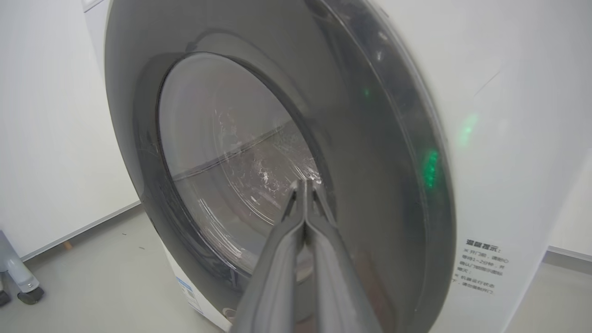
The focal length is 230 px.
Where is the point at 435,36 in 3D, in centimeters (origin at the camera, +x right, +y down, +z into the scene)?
(8.3, -8.6, 13.2)

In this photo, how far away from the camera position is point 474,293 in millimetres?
168

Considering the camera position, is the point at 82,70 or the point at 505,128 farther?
the point at 82,70

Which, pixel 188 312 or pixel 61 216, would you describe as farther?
pixel 61 216

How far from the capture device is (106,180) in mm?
886

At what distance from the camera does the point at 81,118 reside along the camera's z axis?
2.550ft

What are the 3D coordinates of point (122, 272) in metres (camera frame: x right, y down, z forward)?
(-0.569, 0.301, 0.732)

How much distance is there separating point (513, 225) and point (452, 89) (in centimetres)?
9.5

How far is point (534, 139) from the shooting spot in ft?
0.393

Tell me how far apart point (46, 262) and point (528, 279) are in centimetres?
126.5

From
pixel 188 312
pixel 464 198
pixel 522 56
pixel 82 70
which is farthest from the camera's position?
pixel 82 70

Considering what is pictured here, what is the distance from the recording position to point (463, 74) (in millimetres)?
129

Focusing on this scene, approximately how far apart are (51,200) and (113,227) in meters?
0.257

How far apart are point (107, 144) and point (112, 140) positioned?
0.022 metres

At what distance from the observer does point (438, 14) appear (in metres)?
0.127

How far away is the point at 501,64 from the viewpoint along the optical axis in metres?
0.116

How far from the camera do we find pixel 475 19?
115mm
